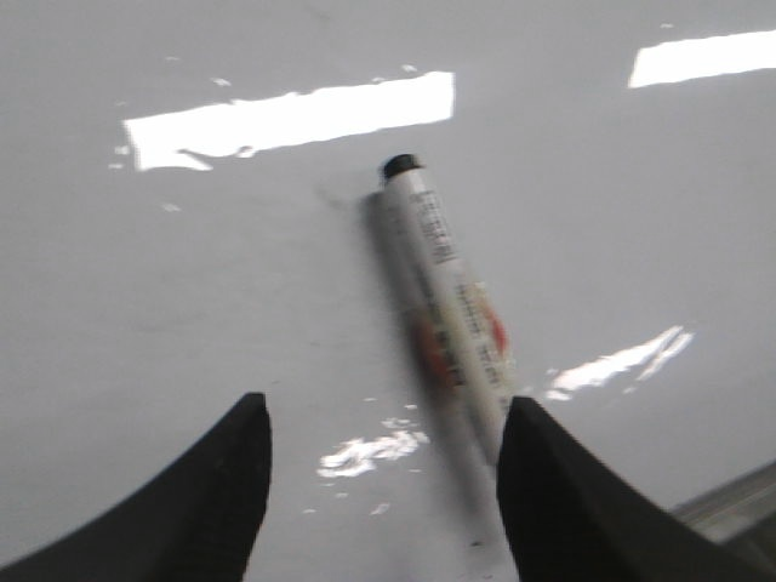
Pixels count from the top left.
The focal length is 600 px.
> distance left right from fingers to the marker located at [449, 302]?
Right by 2.1 centimeters
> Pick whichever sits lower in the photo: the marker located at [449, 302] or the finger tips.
The finger tips
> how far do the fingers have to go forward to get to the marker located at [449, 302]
8.2 centimeters
